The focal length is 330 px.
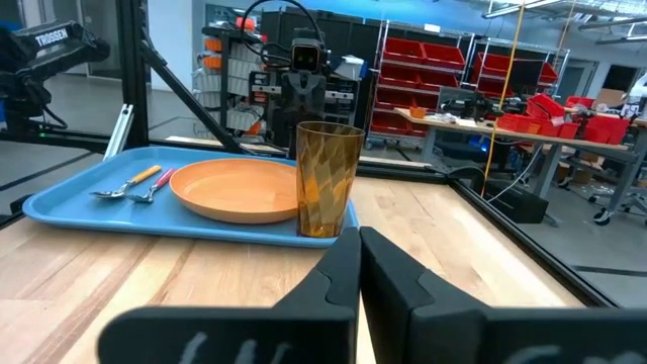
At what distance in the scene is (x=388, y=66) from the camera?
3.540 m

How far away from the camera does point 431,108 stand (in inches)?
140.82

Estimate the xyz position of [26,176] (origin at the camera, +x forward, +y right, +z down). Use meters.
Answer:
(2.369, -2.177, -0.051)

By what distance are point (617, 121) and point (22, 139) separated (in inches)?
122.40

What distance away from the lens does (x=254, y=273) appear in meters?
0.366

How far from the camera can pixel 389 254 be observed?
0.083 m

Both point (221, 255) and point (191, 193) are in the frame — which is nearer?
point (221, 255)

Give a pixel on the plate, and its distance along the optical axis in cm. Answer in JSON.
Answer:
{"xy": [242, 189], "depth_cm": 56.4}

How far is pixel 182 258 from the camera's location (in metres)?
0.376

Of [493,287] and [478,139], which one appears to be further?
[478,139]

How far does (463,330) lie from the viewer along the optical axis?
4.0cm

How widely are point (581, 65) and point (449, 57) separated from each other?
8.077 feet

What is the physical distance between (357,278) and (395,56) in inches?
148.18

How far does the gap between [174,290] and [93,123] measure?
142.82 inches

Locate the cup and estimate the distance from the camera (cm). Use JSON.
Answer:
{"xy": [326, 181], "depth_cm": 39.8}

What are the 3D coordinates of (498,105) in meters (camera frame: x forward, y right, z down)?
(2.509, 1.337, -0.598)

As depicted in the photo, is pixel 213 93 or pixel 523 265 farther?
pixel 213 93

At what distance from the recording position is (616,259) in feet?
7.176

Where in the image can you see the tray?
(61, 210)

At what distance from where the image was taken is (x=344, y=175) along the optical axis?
40.1cm
